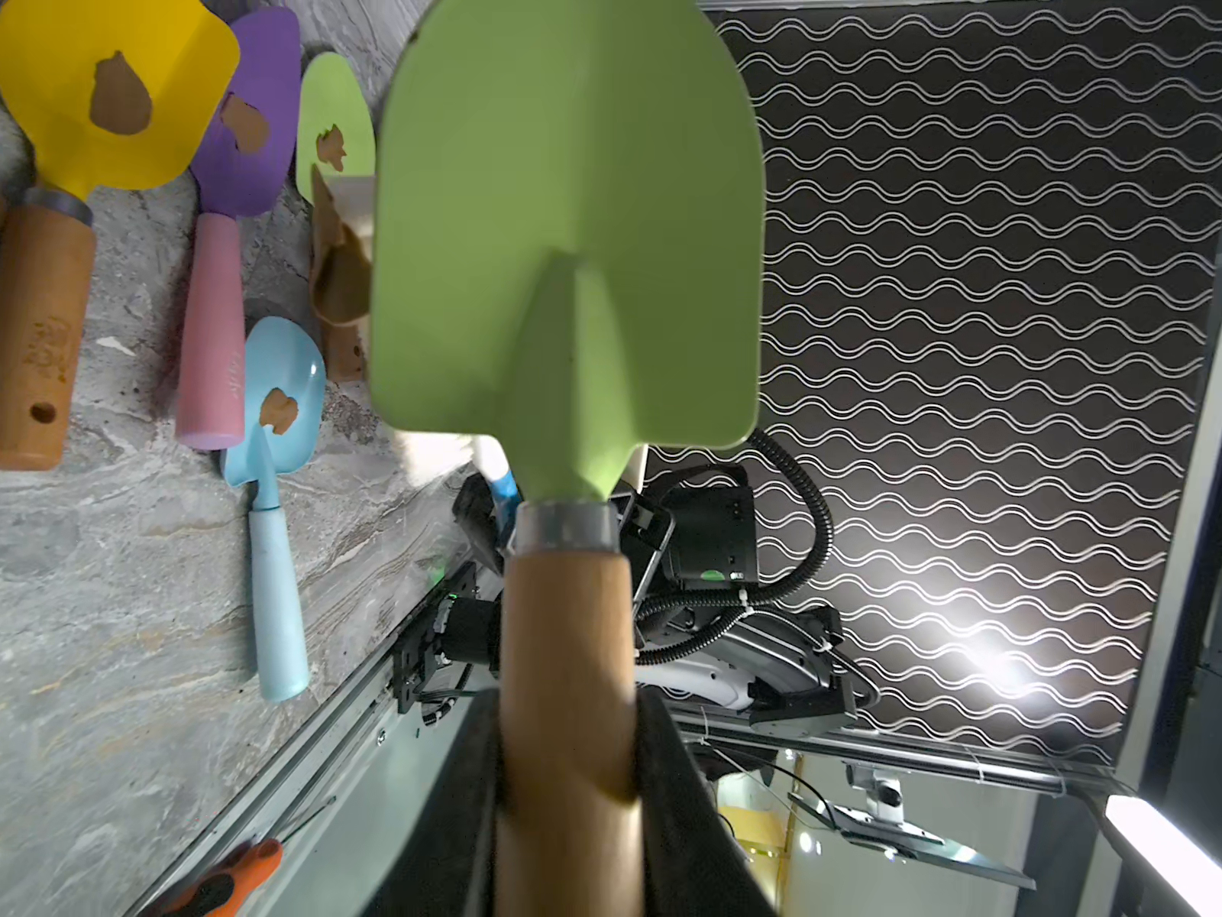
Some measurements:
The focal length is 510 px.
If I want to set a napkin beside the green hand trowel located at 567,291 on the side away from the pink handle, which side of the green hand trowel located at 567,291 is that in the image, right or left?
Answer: right
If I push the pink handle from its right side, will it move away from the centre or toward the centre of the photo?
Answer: away from the centre
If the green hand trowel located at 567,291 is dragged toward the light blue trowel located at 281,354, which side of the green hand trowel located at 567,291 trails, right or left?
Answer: right
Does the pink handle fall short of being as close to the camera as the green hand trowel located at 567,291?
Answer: yes
